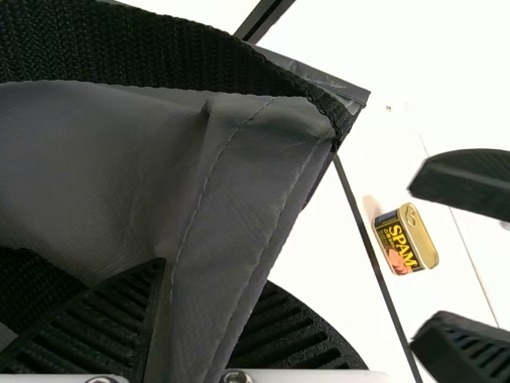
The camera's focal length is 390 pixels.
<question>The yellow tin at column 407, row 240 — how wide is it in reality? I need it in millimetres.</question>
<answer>70 millimetres</answer>
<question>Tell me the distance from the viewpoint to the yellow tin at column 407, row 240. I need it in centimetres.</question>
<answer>54.9 centimetres</answer>
